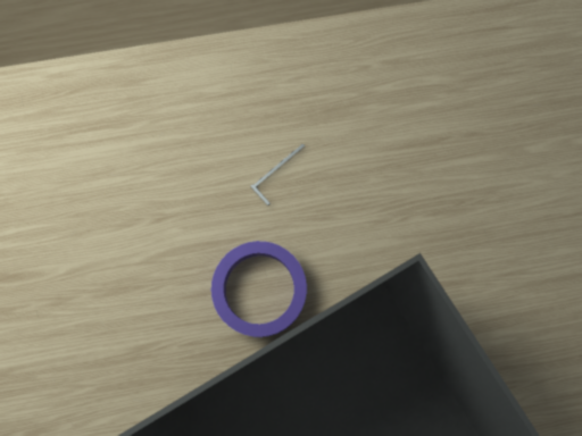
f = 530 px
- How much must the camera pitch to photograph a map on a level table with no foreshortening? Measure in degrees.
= 13
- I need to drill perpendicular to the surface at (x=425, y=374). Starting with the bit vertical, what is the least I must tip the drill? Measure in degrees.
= 0
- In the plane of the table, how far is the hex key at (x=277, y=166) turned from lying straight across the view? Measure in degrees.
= 42
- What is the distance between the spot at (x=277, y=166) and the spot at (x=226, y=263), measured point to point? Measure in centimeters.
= 13.0
